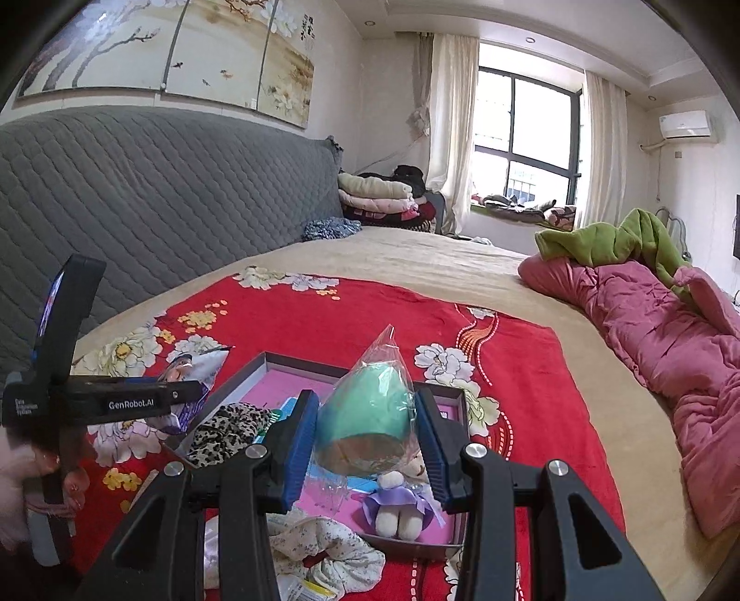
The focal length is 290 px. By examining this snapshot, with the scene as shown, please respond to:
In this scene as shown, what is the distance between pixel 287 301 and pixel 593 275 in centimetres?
93.6

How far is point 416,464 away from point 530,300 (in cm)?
76.2

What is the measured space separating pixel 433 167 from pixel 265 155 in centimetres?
182.3

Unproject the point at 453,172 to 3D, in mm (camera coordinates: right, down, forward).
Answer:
(796, -1387, 2262)

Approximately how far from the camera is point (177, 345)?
420 mm

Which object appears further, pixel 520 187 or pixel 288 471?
pixel 520 187

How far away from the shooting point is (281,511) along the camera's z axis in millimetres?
60

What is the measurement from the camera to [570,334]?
1.979ft

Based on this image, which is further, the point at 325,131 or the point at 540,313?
the point at 325,131

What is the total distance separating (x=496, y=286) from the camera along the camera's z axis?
2.857 ft

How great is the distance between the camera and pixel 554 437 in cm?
30.2

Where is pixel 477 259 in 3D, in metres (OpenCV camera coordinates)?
(0.511, -0.298, 1.232)

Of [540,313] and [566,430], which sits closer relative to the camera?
[566,430]

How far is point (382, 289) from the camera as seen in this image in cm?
67.7

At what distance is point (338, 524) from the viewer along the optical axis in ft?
0.547

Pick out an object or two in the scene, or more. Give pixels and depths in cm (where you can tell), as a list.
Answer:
- leopard-print scrunchie (227, 432): 25.1 cm
- pink quilt (671, 352)
- clear bag (366, 430)
- grey headboard (162, 194): 57.7 cm
- floral fabric scrunchie (324, 550): 17.2 cm

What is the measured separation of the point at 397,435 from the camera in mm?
100

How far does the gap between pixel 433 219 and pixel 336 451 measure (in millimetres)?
2533
